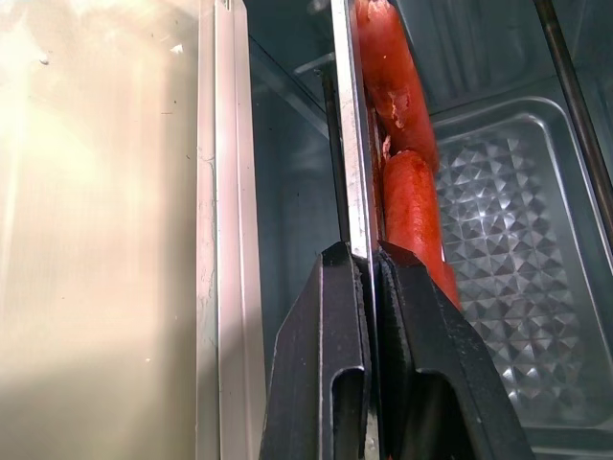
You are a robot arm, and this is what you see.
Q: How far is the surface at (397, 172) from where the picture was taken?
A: 120 millimetres.
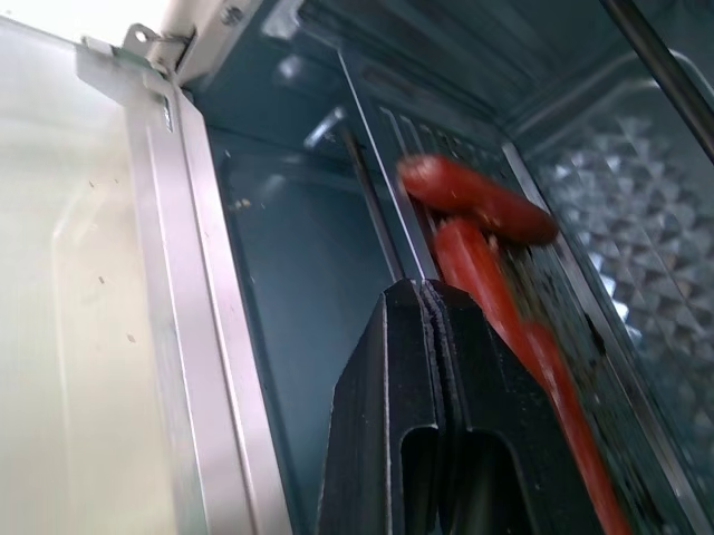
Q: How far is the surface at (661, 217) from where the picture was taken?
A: 236 millimetres.
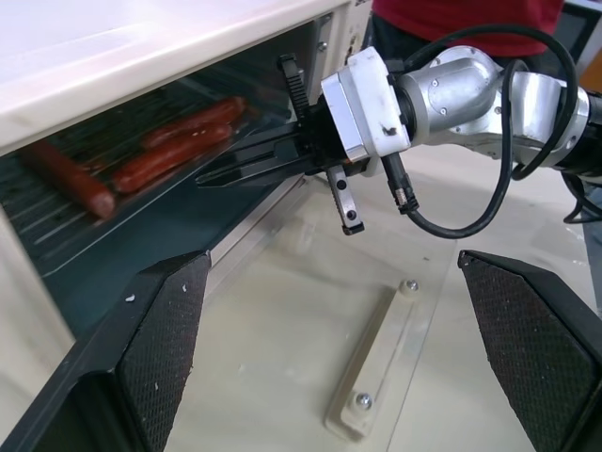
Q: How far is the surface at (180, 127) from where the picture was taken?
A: 281 millimetres.
